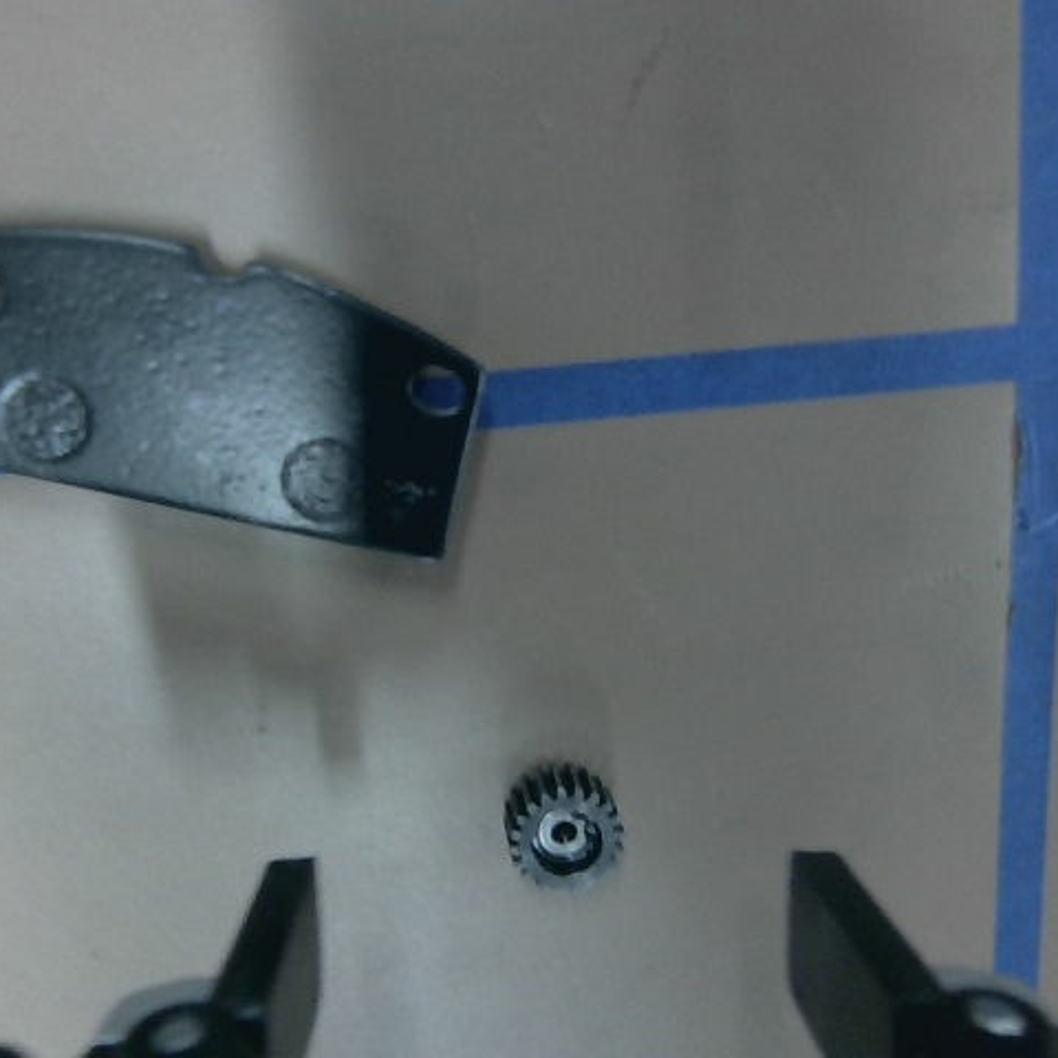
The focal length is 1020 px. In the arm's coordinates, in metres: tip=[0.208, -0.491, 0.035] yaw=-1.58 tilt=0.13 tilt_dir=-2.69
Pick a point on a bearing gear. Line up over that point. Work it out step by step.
Bearing gear: at (560, 810)
Going straight down, the gripper lands at: (527, 800)
Error right in the image ≈ 0.006 m
Error up in the image ≈ -0.002 m
Image right, in the arm's axes = (cos(yaw), sin(yaw)) = (cos(-1.58), sin(-1.58)) = (-0.009, -1.000)
Image up, in the arm's axes = (-sin(yaw), cos(yaw)) = (1.000, -0.009)
Move = error right * image right + error up * image up = 0.006 * (-0.009, -1.000) + (-0.002) * (1.000, -0.009) = (-0.002, -0.006) m
Goal = tip + move = (0.208, -0.491) + (-0.002, -0.006) = (0.206, -0.497) m
Distance to move = sqrt((-0.002)^2 + (-0.006)^2) = 0.006 m
Already lined up (within 0.02 m)? 0.006 < 0.02, so yes
